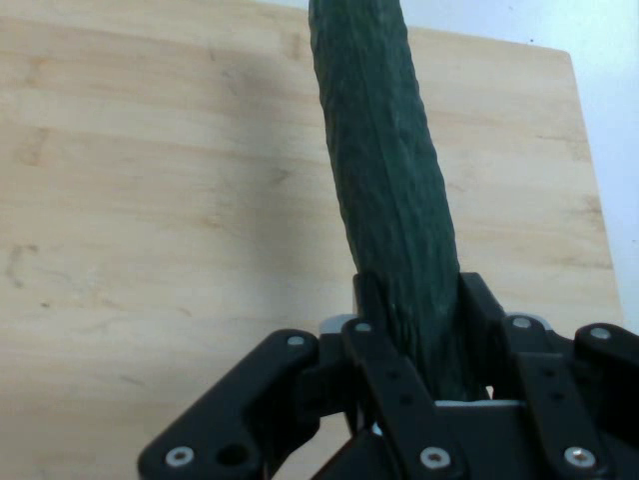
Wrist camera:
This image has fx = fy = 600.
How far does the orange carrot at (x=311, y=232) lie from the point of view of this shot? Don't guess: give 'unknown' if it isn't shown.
unknown

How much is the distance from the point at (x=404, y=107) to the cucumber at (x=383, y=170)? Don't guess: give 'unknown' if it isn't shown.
About 1.0in

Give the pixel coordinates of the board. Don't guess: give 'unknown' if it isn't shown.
(x=150, y=200)

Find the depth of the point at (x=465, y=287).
About 7.0in

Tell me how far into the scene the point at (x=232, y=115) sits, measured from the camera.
About 13.5in

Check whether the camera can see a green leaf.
No

